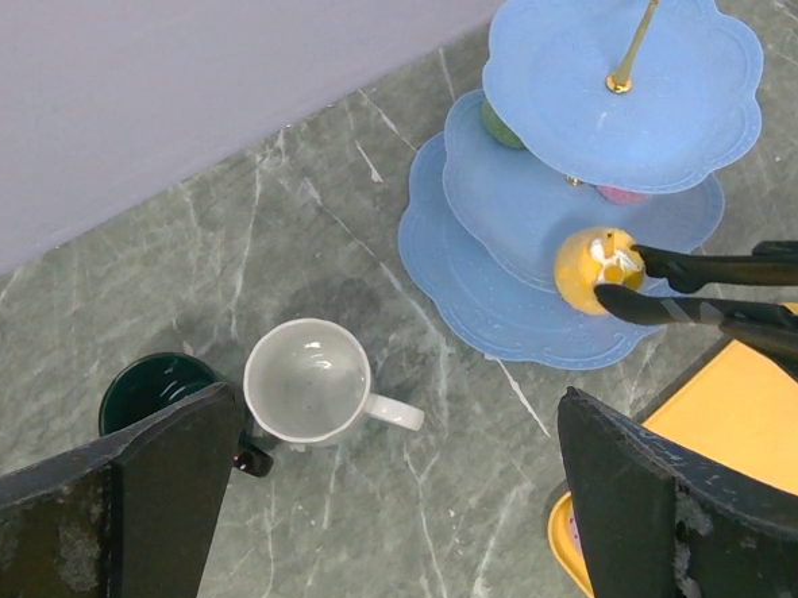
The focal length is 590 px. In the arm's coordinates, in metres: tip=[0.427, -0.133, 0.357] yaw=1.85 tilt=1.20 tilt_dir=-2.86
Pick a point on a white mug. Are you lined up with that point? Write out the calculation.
White mug: at (312, 401)
Going straight down, the gripper lands at: (413, 477)
Offset right in the picture ~ -0.081 m
Offset up in the picture ~ 0.058 m
Picture right, in the arm's axes = (cos(yaw), sin(yaw)) = (cos(1.85), sin(1.85)) = (-0.276, 0.961)
Picture up, in the arm's axes = (-sin(yaw), cos(yaw)) = (-0.961, -0.276)
Move = offset right * picture right + offset up * picture up = -0.081 * (-0.276, 0.961) + 0.058 * (-0.961, -0.276) = (-0.033, -0.094) m
New position = tip + move = (0.427, -0.133) + (-0.033, -0.094) = (0.394, -0.227) m
Distance to move = sqrt((-0.033)**2 + (-0.094)**2) = 0.100 m
Lined up (within 0.02 m)? 0.100 >= 0.02, so no
